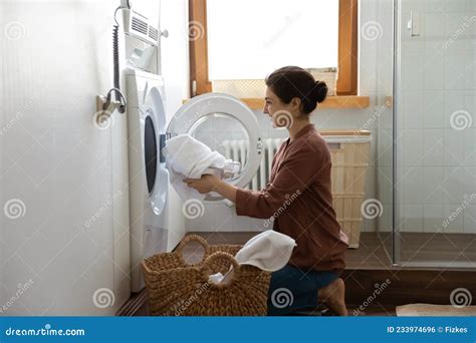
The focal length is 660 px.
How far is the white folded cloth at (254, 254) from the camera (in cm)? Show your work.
Endpoints: (208, 281), (293, 239)
Actual size ≈ 28.6 cm
Size in pixels = √((293 - 208)² + (281 - 239)²) = 95 px
Depth = focal length × actual size / size in pixels = 660 × 28.6 / 95 = 198.7 cm
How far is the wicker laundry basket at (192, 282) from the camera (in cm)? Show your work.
Endpoints: (143, 272), (270, 273)
Actual size ≈ 38.7 cm
Size in pixels = √((270 - 143)² + (273 - 272)²) = 127 px
Depth = focal length × actual size / size in pixels = 660 × 38.7 / 127 = 201.1 cm
